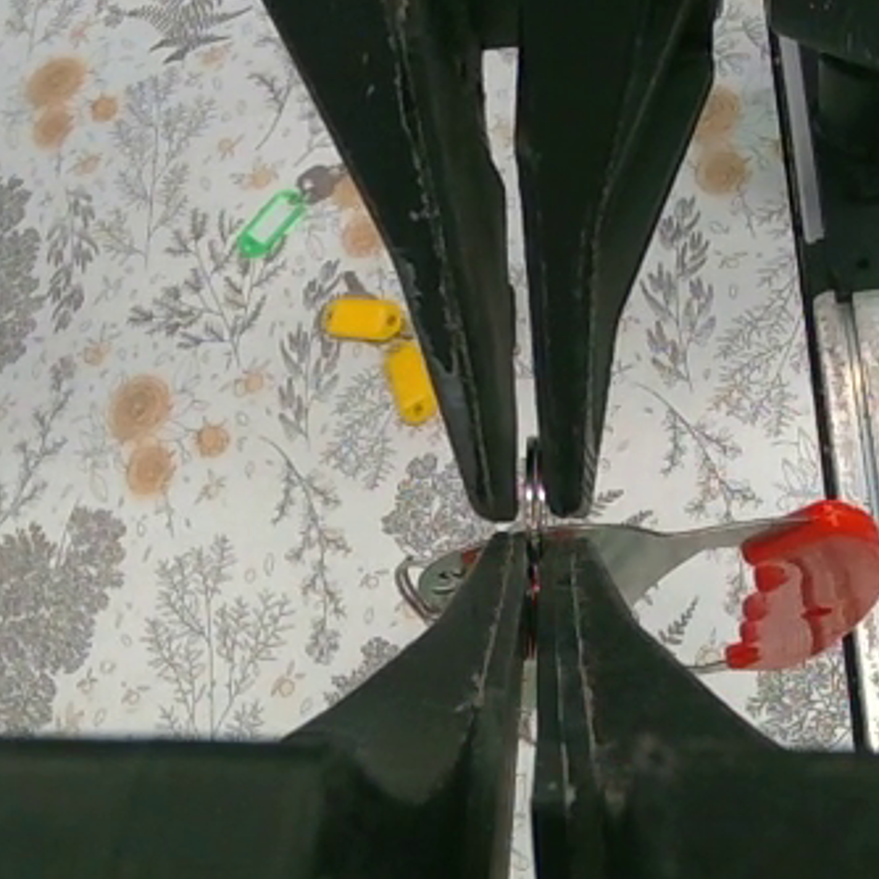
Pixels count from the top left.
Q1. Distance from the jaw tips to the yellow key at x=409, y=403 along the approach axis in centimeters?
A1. 26.9

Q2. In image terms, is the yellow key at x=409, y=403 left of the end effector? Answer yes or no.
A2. yes

